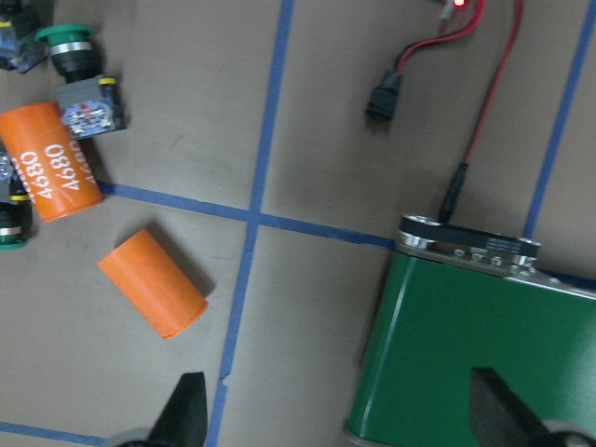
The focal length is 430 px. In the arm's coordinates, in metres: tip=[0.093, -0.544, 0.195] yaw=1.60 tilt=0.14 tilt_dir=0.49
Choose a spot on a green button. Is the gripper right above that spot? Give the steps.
Green button: at (68, 47)
Where the gripper would land: (299, 237)
Gap right in the image: about -0.167 m
Gap up in the image: about 0.148 m
Image right, in the arm's axes = (cos(yaw), sin(yaw)) = (cos(1.60), sin(1.60)) = (-0.029, 1.000)
Image up, in the arm's axes = (-sin(yaw), cos(yaw)) = (-1.000, -0.029)
Move = gap right * image right + gap up * image up = -0.167 * (-0.029, 1.000) + 0.148 * (-1.000, -0.029) = (-0.143, -0.171) m
Goal = tip + move = (0.093, -0.544) + (-0.143, -0.171) = (-0.050, -0.715) m
Distance to move = sqrt((-0.143)^2 + (-0.171)^2) = 0.223 m
Lined up (within 0.02 m)? 0.223 >= 0.02, so no
